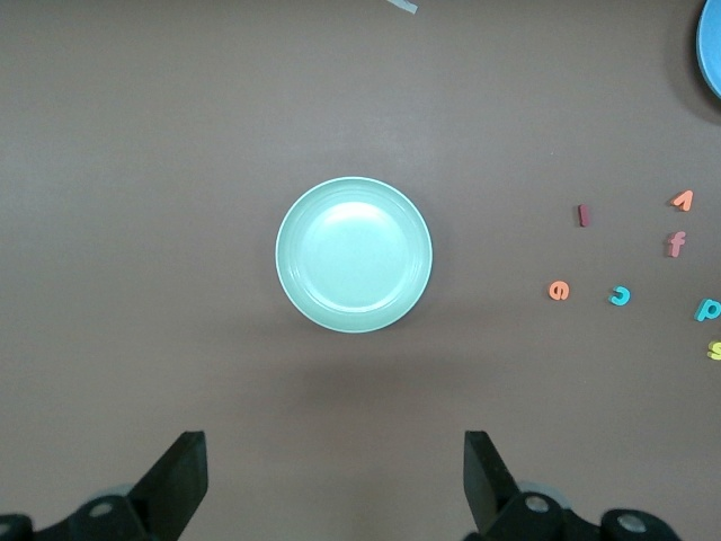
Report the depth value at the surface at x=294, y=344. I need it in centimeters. 59.4
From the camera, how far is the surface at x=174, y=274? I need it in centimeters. 58.6
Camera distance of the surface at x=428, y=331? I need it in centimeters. 58.7
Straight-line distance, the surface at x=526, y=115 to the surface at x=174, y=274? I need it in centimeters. 50.5
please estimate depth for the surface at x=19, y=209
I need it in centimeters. 58.0
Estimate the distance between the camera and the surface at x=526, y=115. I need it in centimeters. 55.0
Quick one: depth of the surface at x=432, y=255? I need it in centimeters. 54.9
